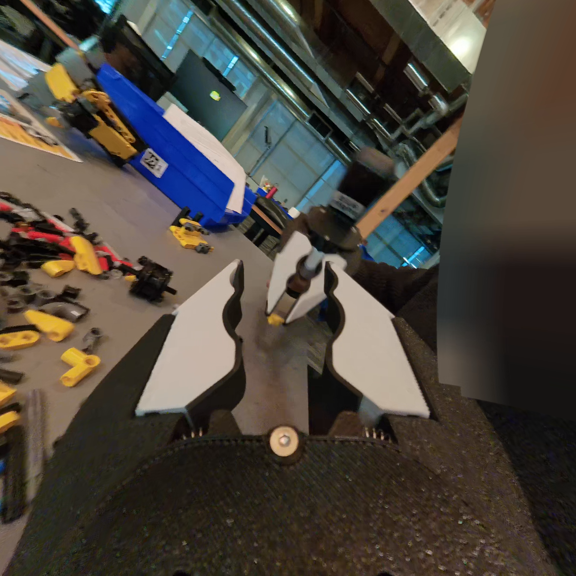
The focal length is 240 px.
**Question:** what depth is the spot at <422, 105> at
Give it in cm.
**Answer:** 325.4cm

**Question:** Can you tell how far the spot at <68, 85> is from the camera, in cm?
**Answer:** 29.0cm

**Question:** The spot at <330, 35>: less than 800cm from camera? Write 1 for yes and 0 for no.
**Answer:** 1

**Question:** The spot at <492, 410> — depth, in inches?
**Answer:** 6.9in

